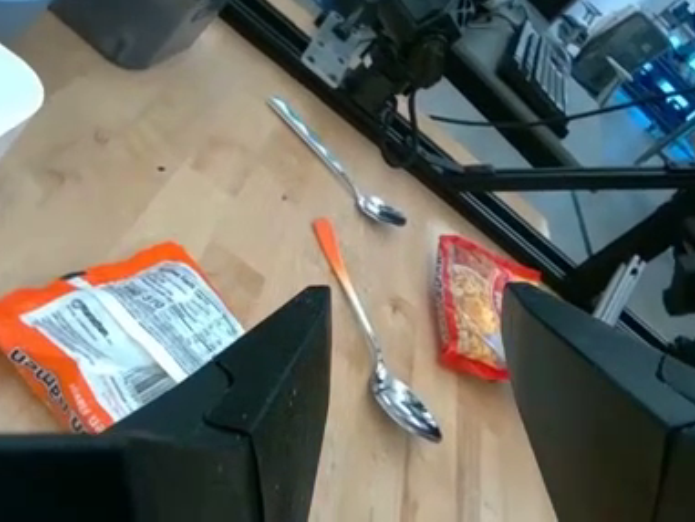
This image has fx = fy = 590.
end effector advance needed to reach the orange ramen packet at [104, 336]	14.4 centimetres.
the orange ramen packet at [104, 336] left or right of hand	Left.
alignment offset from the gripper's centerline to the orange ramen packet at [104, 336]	Left by 13.1 centimetres; down by 10.1 centimetres.
